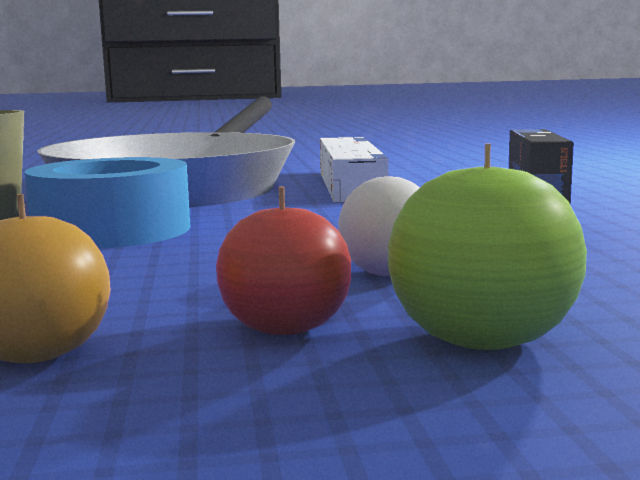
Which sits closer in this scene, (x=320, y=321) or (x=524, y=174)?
(x=524, y=174)

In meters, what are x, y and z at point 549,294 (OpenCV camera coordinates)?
(0.088, 0.021, 0.305)

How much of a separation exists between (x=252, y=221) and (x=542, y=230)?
12.3cm

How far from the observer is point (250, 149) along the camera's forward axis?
84.0 centimetres

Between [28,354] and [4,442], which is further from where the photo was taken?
[28,354]

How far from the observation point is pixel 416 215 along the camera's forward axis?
320 mm

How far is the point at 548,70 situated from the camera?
11.928ft

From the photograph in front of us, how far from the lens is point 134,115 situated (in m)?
1.837

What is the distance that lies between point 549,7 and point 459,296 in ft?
11.729

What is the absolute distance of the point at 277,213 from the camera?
0.349 m

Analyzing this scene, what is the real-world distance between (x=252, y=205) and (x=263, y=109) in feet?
1.098

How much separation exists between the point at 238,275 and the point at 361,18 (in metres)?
3.282

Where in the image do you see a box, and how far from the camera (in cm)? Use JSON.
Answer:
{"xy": [349, 165], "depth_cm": 67.8}

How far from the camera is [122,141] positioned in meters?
0.847

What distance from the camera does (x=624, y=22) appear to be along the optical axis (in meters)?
3.638

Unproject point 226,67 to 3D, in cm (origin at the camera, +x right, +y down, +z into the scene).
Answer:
(-28.9, -53.3, 244.7)

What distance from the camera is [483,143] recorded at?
111.7 cm

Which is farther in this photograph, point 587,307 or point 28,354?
point 587,307
